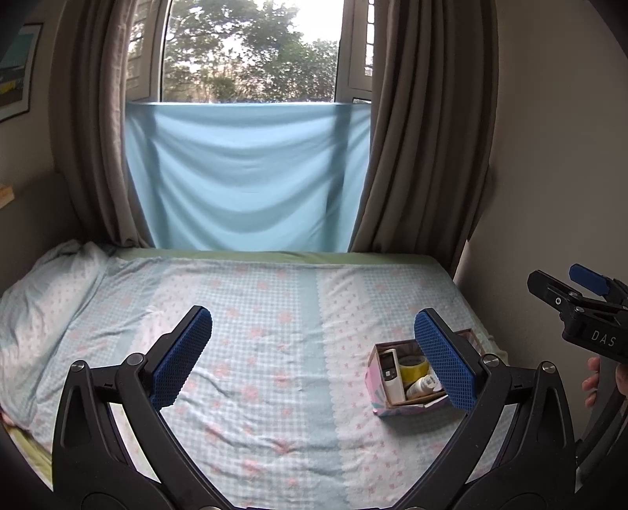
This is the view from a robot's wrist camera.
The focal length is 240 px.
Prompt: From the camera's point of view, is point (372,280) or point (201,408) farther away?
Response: point (372,280)

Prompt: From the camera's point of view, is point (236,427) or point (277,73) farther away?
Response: point (277,73)

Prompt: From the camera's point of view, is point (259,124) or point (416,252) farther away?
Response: point (416,252)

